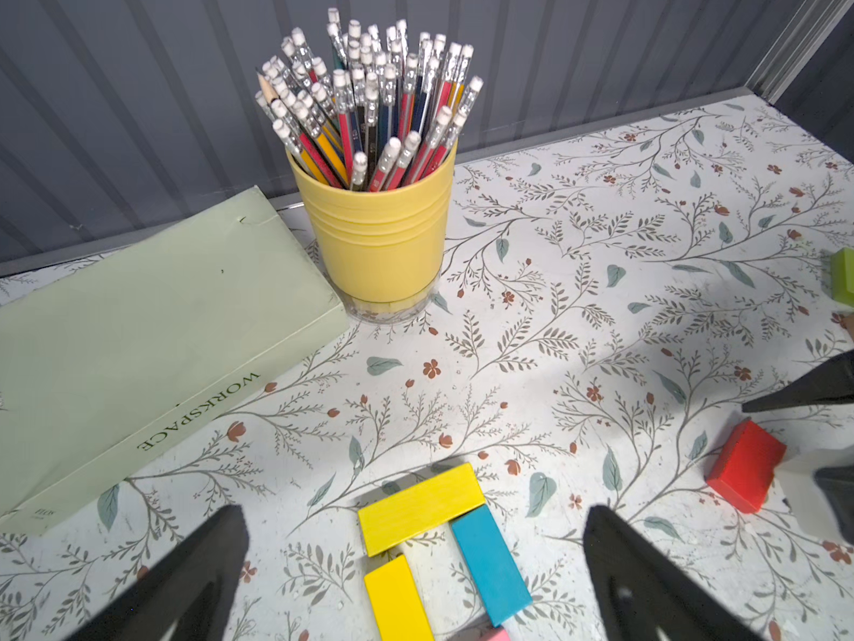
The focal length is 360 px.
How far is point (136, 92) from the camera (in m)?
0.340
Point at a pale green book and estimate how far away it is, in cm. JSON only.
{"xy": [103, 366], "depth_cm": 28.5}
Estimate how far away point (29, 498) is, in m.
0.241
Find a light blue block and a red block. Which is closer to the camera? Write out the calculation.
Light blue block: at (505, 594), depth ≈ 23.4 cm
Red block: at (752, 451), depth ≈ 27.7 cm
Depths: 23.4 < 27.7
Answer: light blue block
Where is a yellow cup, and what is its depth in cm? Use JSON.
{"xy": [379, 231], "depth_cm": 24.0}
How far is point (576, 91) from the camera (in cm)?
49.6
